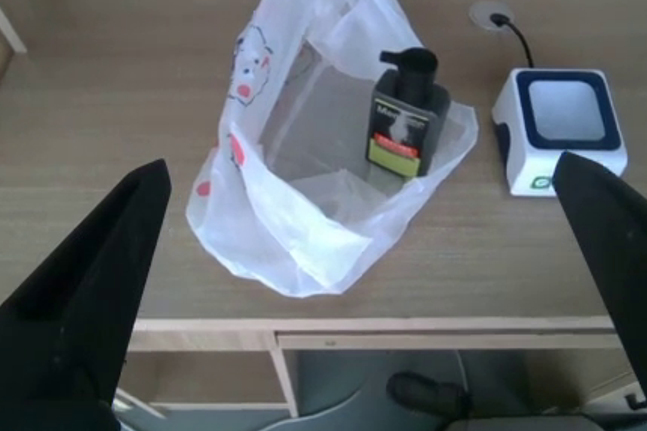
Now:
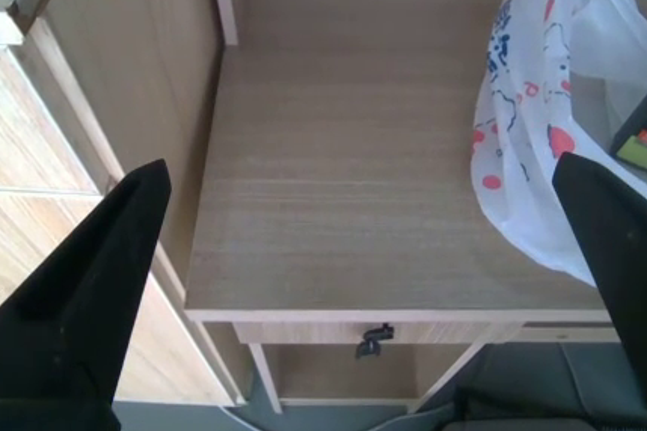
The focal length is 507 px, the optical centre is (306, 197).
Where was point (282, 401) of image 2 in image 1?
[157, 406]
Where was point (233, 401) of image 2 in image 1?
hidden
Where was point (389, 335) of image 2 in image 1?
hidden
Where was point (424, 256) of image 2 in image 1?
hidden
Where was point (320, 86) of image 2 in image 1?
[95, 93]
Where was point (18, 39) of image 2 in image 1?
out of view
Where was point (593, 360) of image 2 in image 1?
[488, 362]
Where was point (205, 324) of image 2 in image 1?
hidden
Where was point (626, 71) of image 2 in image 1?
hidden
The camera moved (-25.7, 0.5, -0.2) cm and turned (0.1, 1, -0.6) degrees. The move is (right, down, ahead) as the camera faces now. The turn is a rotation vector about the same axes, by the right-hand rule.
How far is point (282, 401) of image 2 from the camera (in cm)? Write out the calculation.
Same point in image 1: (157, 406)
Lens distortion: small
With the camera's turn undone = (157, 406) rotated by (-0.1, -1, 0.6) degrees = (145, 407)
Parallax in x = 145 − 282 = -137 px
Pixels from centre = 145 − 306 = -161 px
Depth = (focal length × move right − pixels from centre × move ahead) ÷ parallax = (507 × (-25.7) − (-161) × (-0.2)) ÷ (-137) = (-13029.9 − 32.2) ÷ (-137) = -13062.1 ÷ (-137) = 95.3 cm
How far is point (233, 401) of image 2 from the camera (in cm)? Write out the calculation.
Same point in image 1: hidden, so can't triangulate
Depth ≈ 93.2 cm
